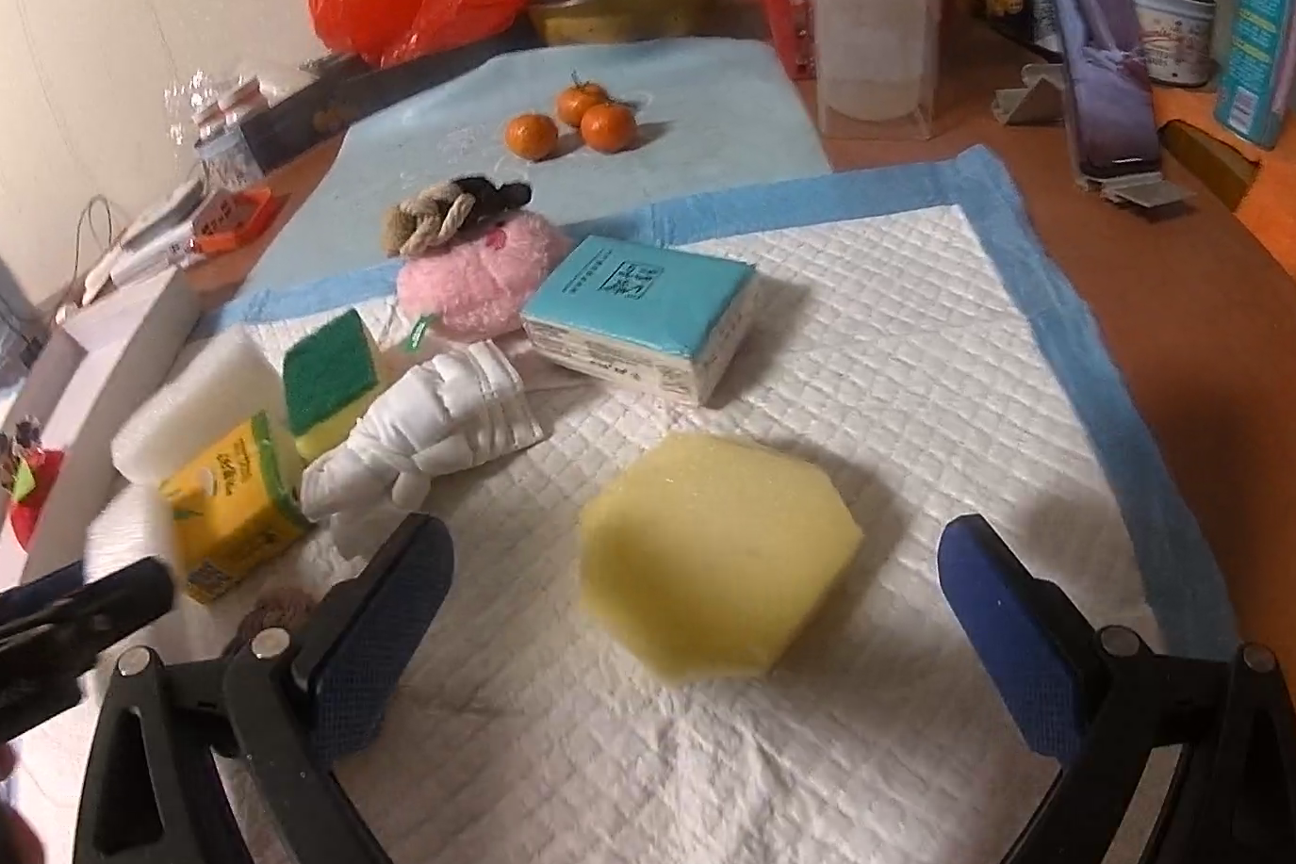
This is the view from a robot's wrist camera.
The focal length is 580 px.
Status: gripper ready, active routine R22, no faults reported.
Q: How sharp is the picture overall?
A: It is a little soft, with some blur toward the left edge.
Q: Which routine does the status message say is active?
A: R22
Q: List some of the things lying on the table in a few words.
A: Yellow sponge-like block, teal packet, pink fluffy object, orange fruits, knotted rope
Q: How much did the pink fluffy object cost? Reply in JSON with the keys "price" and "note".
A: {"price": null, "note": "The photo can't show what it cost."}
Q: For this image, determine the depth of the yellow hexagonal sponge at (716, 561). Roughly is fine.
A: 0.13 m
